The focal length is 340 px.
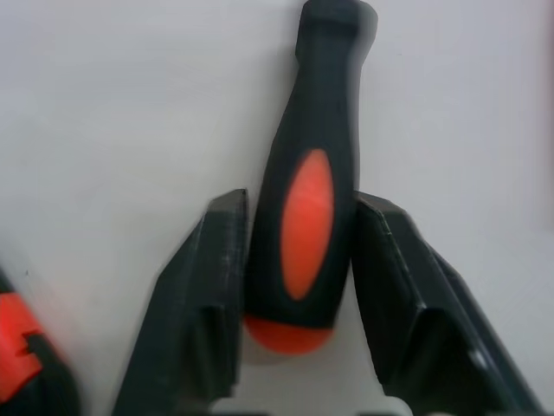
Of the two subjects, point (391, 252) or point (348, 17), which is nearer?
point (391, 252)

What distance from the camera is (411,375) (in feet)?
0.21

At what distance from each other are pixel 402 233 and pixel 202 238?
39mm

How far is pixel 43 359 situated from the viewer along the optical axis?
8.7cm

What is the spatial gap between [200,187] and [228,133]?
0.063 ft

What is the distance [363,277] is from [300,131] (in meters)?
0.04

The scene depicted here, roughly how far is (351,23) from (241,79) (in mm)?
36

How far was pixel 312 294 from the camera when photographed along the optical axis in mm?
77

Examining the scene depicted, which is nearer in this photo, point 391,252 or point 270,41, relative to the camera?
point 391,252

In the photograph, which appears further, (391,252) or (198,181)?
(198,181)

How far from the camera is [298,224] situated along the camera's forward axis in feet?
0.26

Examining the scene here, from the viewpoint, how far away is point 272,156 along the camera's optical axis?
3.48 inches

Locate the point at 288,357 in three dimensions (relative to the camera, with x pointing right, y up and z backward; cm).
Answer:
(0.3, -3.9, -8.8)

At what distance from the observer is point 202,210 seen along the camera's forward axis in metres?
0.10

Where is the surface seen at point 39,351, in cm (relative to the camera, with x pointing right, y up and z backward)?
(-6.2, -3.7, -8.8)

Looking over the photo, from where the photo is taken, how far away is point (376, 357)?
0.07m

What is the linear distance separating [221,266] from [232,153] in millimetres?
50

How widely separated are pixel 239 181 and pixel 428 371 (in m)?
0.07

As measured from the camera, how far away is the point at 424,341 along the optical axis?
0.06 meters

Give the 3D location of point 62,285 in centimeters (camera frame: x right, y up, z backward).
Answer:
(-6.0, -2.2, -9.5)

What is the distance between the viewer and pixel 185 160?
104 mm
